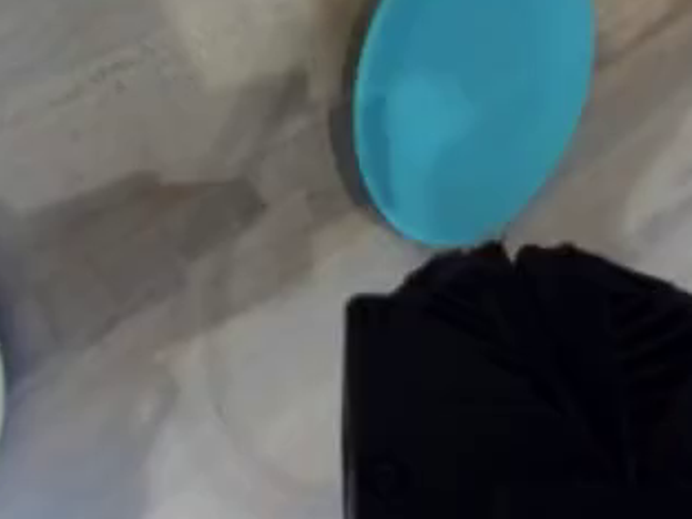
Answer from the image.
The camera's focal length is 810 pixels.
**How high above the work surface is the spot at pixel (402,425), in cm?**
It's 12.5 centimeters up.

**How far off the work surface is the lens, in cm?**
It's 19.0 centimeters up.

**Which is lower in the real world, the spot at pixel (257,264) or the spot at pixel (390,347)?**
The spot at pixel (257,264) is lower.

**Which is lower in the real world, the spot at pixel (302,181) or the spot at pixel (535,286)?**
The spot at pixel (302,181) is lower.

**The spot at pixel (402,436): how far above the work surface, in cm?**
It's 12.7 centimeters up.

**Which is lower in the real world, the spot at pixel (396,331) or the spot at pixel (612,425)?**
It's the spot at pixel (396,331).

